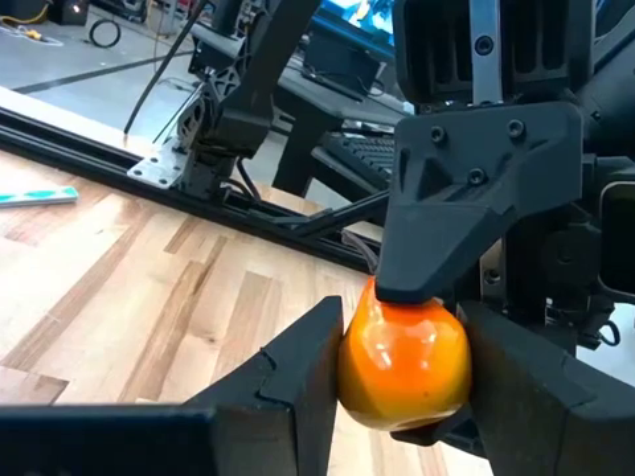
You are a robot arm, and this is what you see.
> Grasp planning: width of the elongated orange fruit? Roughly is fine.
Roughly 28 millimetres
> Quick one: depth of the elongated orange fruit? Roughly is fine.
Roughly 83 millimetres
